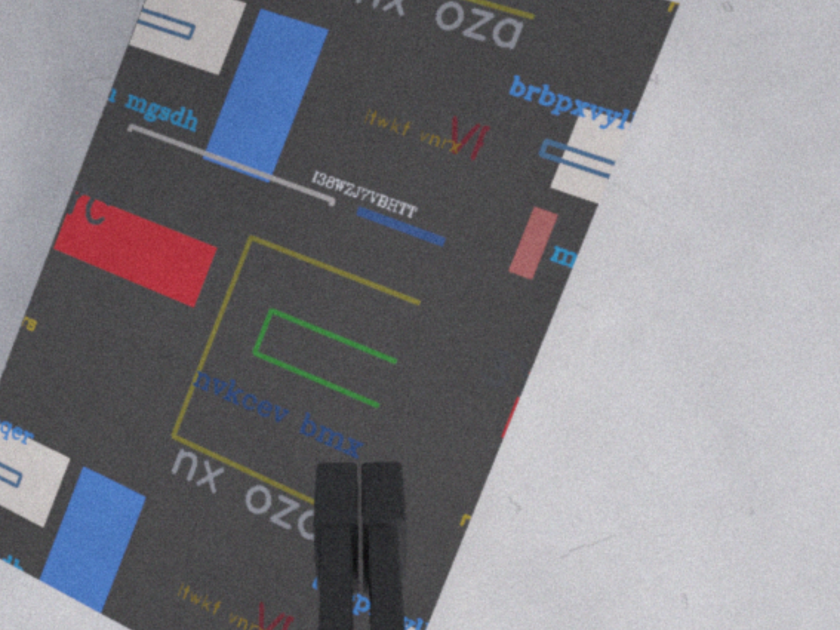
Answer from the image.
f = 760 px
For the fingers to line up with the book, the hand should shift 0.014 m left.
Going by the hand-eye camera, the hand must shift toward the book up.
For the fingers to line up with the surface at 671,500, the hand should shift 0.079 m right.
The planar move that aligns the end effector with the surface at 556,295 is 0.046 m right and 0.015 m up.
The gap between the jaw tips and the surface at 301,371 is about 0.053 m.
